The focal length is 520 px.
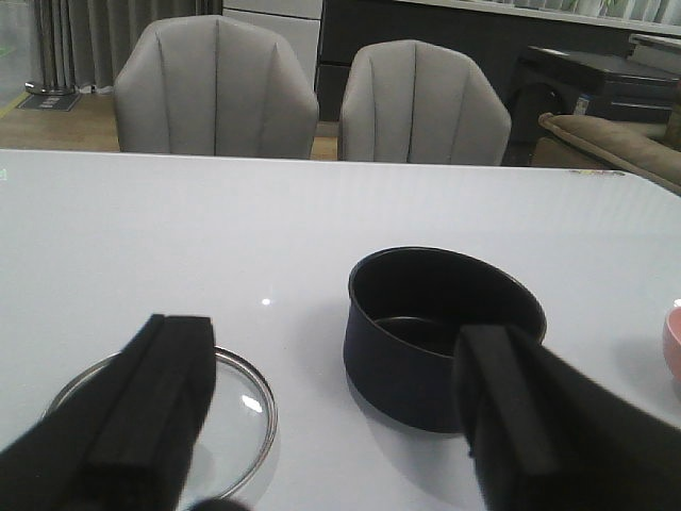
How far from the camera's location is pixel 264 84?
121.2 cm

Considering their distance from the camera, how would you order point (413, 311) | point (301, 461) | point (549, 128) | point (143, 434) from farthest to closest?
point (549, 128) → point (413, 311) → point (301, 461) → point (143, 434)

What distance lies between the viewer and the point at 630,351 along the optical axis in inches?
22.07

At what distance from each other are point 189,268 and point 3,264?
0.626 feet

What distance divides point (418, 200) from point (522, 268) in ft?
0.721

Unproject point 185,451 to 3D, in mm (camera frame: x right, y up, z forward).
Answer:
(-28, -40, 96)

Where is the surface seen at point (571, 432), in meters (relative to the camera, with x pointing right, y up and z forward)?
(0.036, -0.031, 0.083)

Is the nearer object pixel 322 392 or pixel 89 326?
pixel 322 392

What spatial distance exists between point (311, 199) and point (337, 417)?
43.1cm

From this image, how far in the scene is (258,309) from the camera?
54.8 centimetres

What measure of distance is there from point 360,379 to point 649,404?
0.273m

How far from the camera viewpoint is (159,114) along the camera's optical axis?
113.8 cm

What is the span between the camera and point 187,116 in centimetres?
118.9

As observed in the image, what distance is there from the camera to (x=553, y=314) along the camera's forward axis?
0.606 metres

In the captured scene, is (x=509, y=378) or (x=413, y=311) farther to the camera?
(x=413, y=311)

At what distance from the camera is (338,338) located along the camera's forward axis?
52.1 cm

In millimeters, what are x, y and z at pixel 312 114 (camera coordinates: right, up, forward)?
(-66, 272, 1193)

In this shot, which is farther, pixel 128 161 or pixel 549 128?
pixel 549 128

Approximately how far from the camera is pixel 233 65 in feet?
3.942

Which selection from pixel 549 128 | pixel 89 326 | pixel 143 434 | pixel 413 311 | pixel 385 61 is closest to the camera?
pixel 143 434

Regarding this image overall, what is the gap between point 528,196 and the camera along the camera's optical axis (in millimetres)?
934

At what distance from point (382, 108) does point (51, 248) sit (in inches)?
34.41
